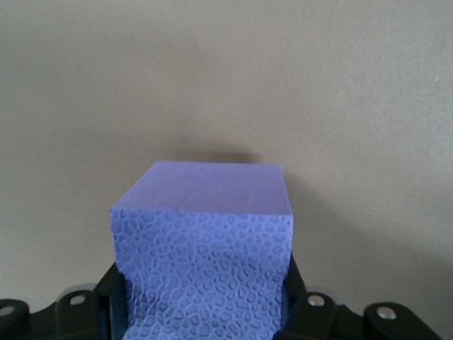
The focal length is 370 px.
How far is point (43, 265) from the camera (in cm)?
22.0
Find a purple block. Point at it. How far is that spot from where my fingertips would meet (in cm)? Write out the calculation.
Where the fingertips would meet: at (207, 279), depth ≈ 16.4 cm
Purple block: at (202, 229), depth ≈ 11.8 cm
Forward = object depth - fingertip depth = 11.8 - 16.4 = -4.6 cm
Right of the fingertips ≈ 0.2 cm
Down from the fingertips ≈ -3.3 cm
Distance = √(forward² + right² + down²) = √((-4.6)² + 0.2² + (-3.3)²) = 5.7 cm
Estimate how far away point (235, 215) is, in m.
0.117
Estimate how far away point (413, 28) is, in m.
0.183
